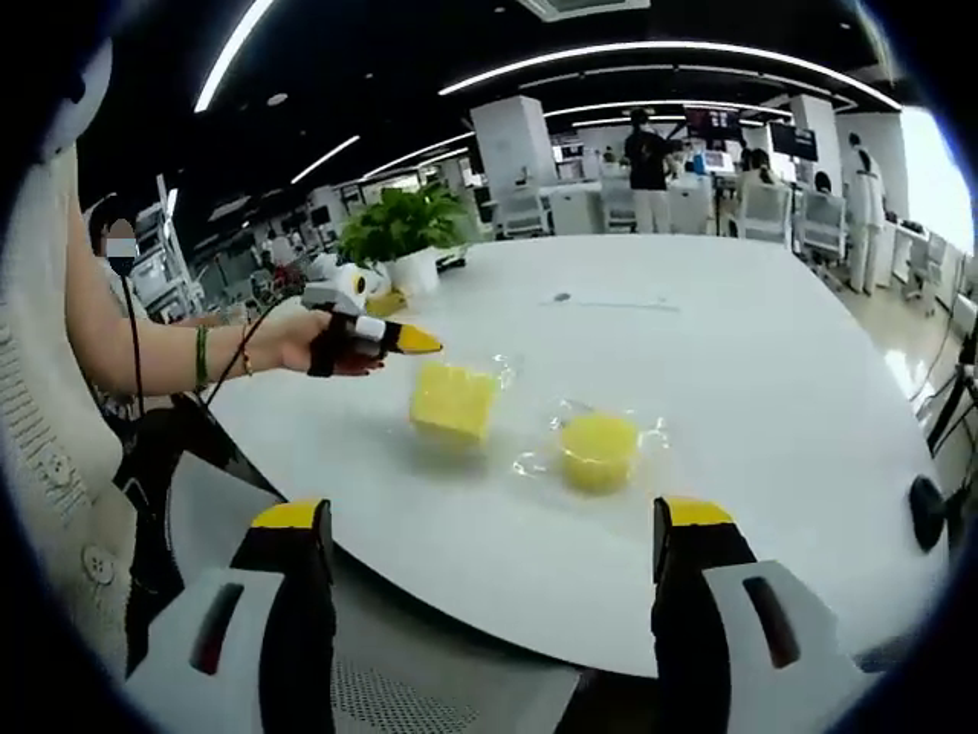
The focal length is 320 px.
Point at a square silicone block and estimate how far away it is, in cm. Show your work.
Position in the image: (454, 402)
Edge pixels: (445, 430), (461, 368)
Size in the image = sqrt((461 - 445)**2 + (430 - 368)**2) = 64 px
Physical size ~ 7.6 cm
Distance from the camera = focal length * physical size / size in the image = 320 * 7.6 / 64 = 38.0 cm
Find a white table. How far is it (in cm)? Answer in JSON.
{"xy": [734, 367], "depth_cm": 36.2}
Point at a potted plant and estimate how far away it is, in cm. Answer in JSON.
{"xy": [401, 227], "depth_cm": 74.2}
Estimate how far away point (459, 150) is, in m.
4.73
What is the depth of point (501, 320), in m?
0.65
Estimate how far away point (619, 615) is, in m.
0.18
